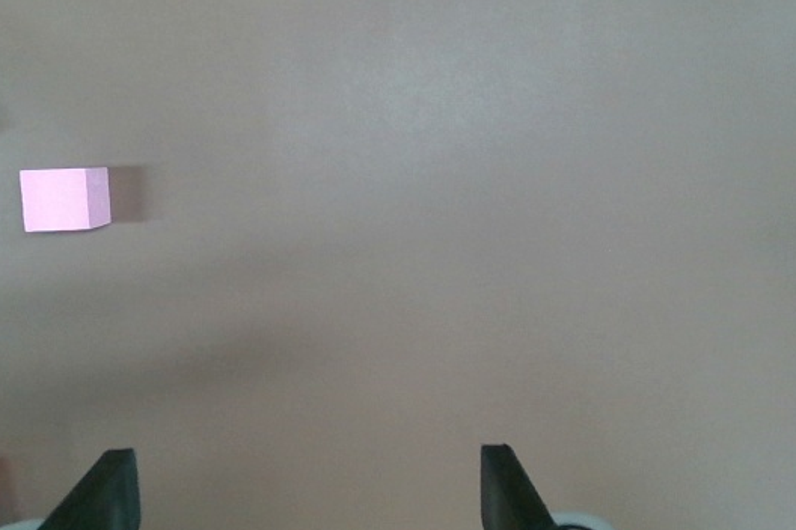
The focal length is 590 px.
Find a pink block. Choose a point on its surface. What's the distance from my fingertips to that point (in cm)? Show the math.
Where the fingertips would meet: at (311, 454), depth ≈ 16.4 cm
Pink block: at (64, 201), depth ≈ 54.9 cm
Forward = object depth − fingertip depth = 54.9 − 16.4 = 38.5 cm
Right of the fingertips ≈ -26.0 cm
Down from the fingertips ≈ -9.8 cm
Straight-line distance = √(forward² + right² + down²) = √(38.5² + (-26.0)² + (-9.8)²) = 47.5 cm
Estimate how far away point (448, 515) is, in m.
0.665
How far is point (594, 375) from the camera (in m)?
0.650
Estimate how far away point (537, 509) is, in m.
0.117
